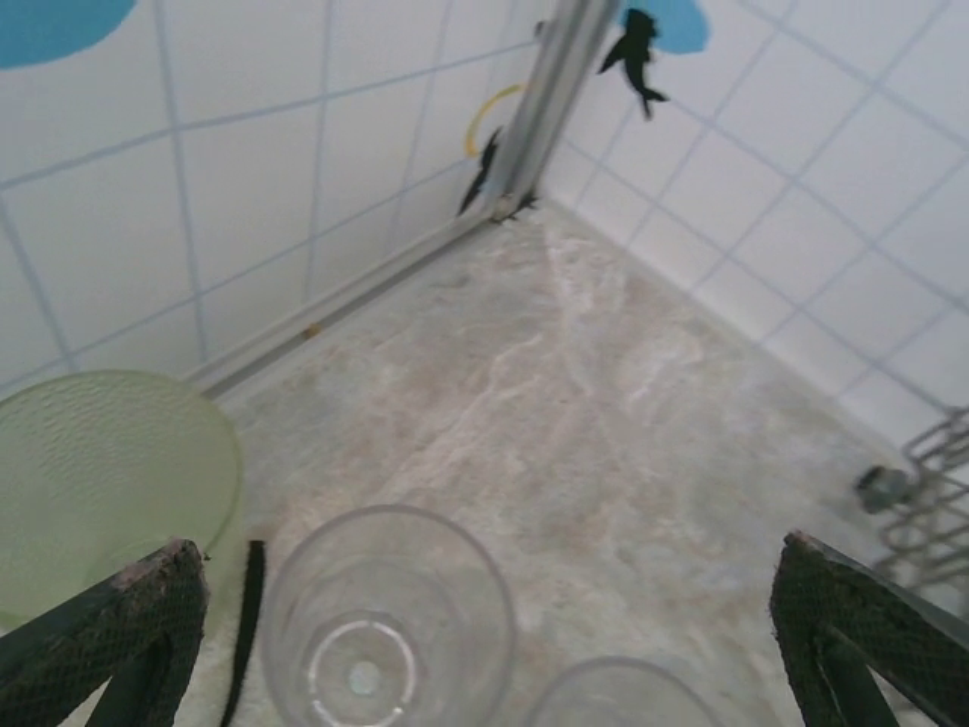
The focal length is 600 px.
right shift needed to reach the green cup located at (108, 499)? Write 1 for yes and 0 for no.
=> 0
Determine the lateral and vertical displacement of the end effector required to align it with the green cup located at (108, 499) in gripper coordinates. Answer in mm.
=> Move 137 mm to the left and 67 mm down.
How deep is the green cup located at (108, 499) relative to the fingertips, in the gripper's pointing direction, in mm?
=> The green cup located at (108, 499): 95 mm.
